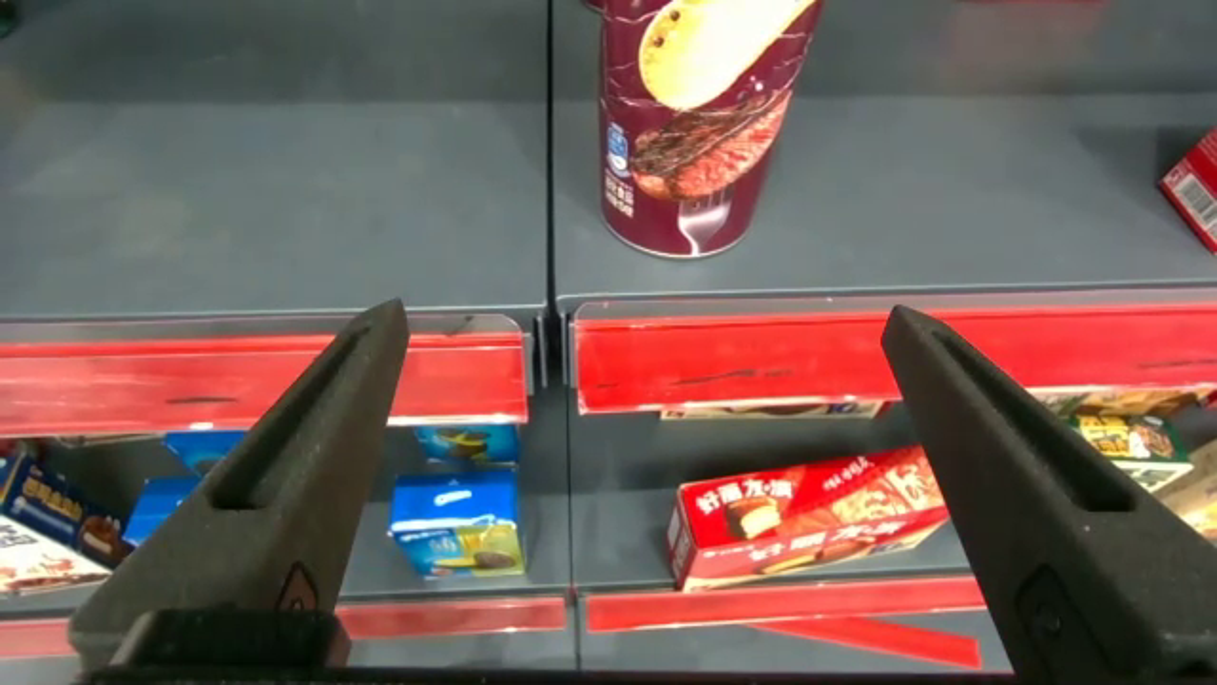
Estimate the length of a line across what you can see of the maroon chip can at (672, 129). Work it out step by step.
Physical size ≈ 5.9 cm
Edges: (601, 129), (778, 129)
Size in the image = 778 - 601 = 177 px
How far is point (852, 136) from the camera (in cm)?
28.6
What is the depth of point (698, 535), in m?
0.46
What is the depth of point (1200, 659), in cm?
6.2
